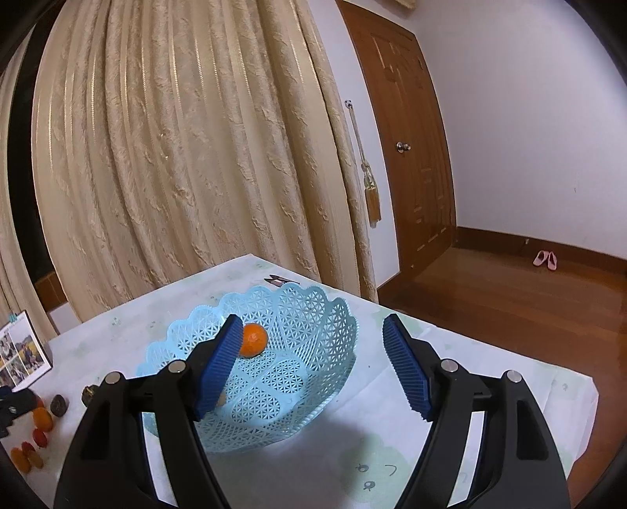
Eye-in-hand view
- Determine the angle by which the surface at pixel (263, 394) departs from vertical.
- 89 deg
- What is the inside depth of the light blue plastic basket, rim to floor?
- 5.2 cm
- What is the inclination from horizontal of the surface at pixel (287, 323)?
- 44 deg
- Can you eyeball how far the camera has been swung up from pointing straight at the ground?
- 70 deg
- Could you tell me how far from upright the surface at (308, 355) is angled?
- 59 deg
